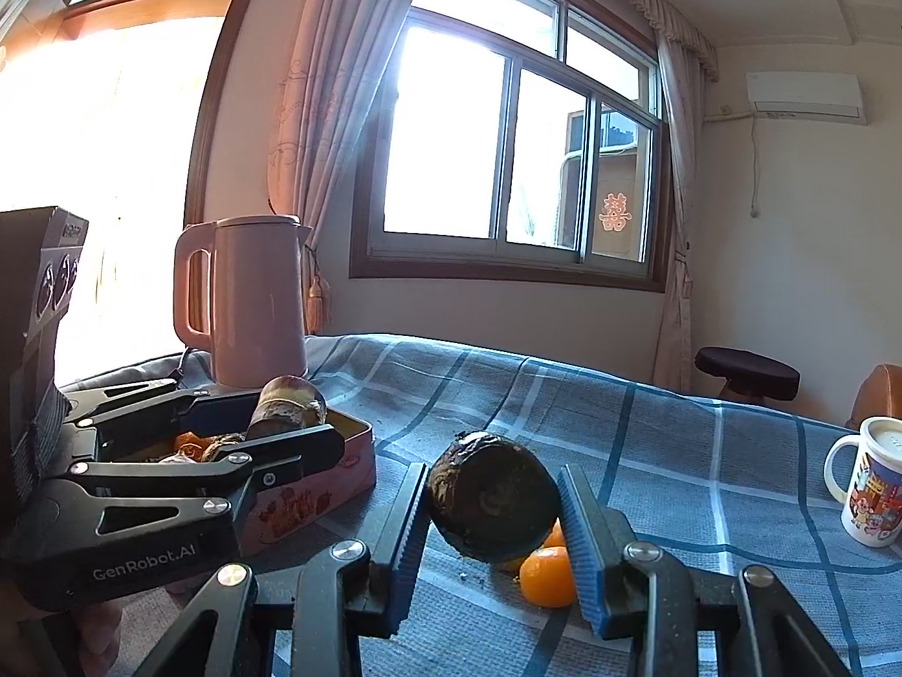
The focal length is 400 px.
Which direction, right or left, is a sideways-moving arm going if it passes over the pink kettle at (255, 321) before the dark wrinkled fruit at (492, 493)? right
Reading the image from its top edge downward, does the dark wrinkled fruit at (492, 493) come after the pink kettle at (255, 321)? yes
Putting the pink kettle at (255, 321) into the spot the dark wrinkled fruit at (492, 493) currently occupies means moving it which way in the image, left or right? right
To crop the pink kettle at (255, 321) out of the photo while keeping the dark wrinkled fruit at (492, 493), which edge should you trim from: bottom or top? top
